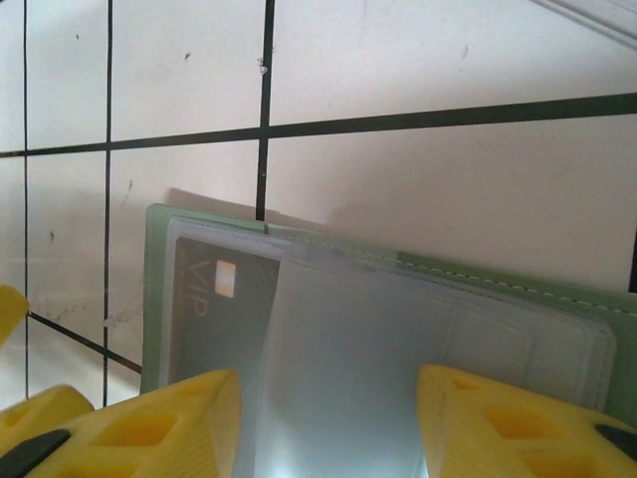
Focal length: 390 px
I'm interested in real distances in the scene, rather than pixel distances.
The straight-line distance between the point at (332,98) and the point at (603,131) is 7 centimetres.
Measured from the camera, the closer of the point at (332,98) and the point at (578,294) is the point at (578,294).
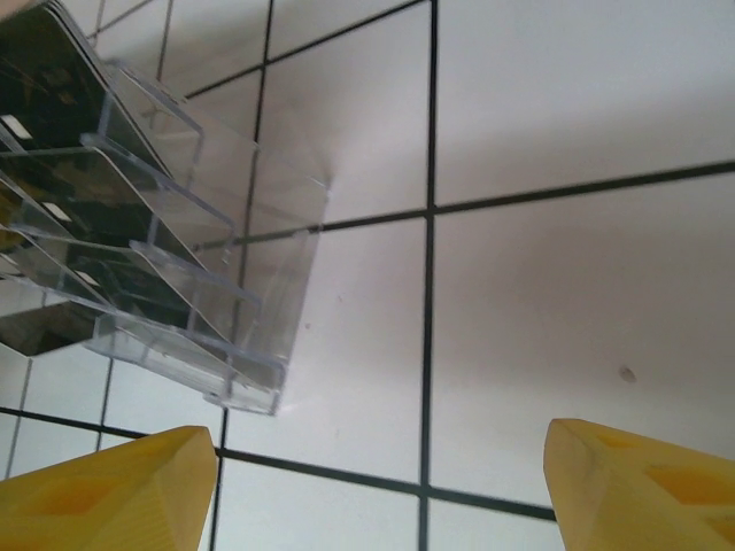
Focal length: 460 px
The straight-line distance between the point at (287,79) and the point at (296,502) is 20 centimetres.
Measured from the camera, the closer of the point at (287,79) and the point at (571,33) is the point at (571,33).
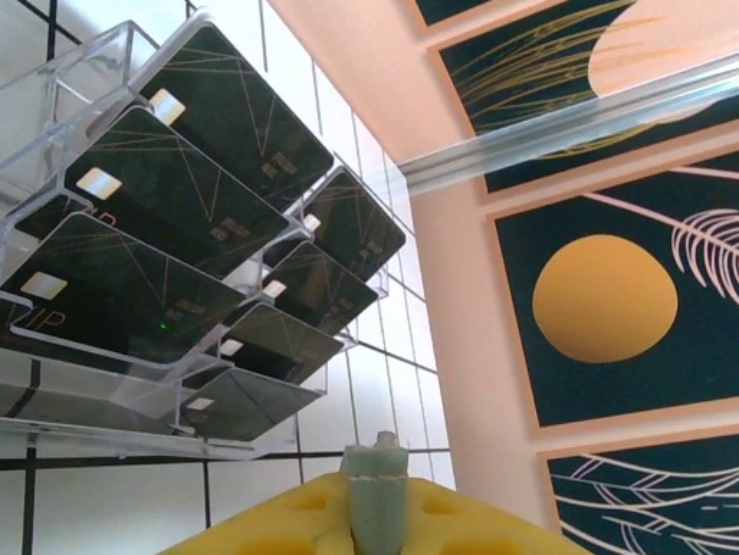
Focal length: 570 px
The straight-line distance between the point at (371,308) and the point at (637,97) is 52 centimetres.
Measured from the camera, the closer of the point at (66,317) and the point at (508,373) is the point at (66,317).
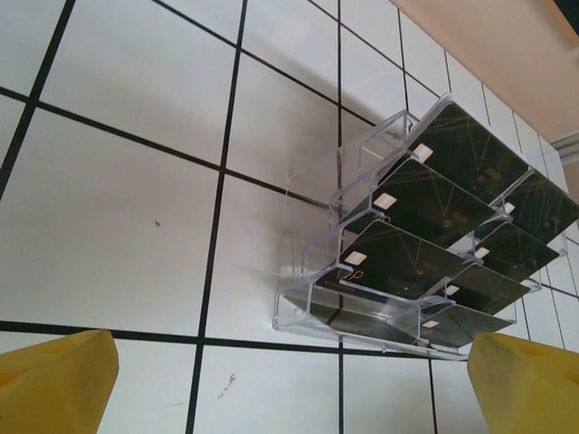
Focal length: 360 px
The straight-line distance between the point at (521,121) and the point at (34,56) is 69 centimetres.
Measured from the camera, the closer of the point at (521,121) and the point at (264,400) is the point at (264,400).
